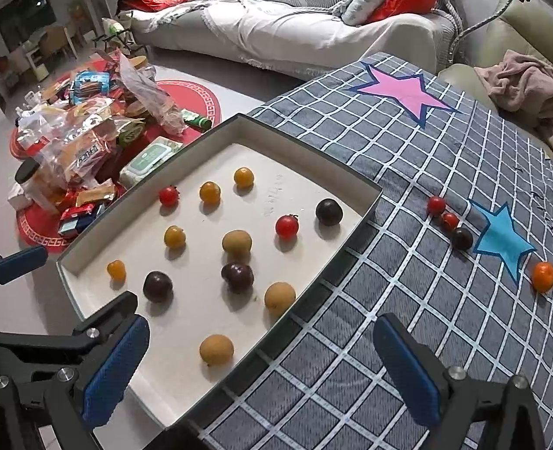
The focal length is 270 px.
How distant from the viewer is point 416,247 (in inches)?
10.07

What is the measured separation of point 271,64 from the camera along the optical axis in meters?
1.21

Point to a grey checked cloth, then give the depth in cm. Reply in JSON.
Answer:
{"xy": [332, 378], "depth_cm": 19.2}

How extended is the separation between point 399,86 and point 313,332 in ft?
1.60

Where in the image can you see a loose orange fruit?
[543,276]

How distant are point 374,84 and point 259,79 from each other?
1208 millimetres

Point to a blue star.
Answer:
(502, 241)

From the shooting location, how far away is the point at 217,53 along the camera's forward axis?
142.0cm

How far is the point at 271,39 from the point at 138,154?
0.96 m

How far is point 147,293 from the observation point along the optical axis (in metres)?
0.21

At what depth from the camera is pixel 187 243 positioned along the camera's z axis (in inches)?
10.22

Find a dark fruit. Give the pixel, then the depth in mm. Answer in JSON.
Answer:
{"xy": [462, 239], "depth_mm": 241}

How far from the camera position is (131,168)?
1.713ft

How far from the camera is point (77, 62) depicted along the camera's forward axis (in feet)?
9.10

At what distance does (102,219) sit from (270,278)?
0.619 feet

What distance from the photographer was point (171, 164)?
11.37 inches

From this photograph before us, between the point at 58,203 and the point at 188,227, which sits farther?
the point at 58,203

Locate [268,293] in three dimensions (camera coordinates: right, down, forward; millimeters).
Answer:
(-6, 56, 217)

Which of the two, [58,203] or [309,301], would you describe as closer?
[309,301]

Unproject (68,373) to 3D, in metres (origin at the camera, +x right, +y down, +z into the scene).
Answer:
(-0.065, 0.046, 0.055)

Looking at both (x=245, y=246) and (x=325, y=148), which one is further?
(x=325, y=148)
